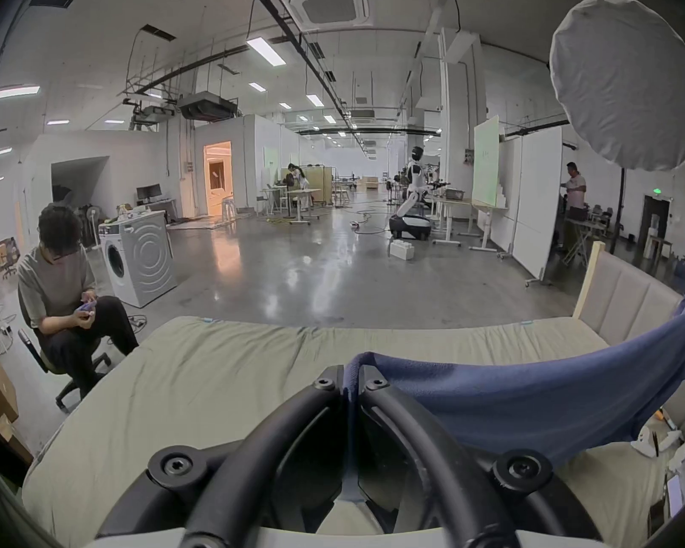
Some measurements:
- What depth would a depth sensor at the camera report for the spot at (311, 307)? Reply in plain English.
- Maybe 6.7 ft.
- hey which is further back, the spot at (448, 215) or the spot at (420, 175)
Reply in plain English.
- The spot at (448, 215) sits farther back.
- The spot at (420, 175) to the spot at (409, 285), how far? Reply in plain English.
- ~6.9 ft
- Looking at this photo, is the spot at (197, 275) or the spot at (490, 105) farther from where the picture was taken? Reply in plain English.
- The spot at (490, 105), by depth.
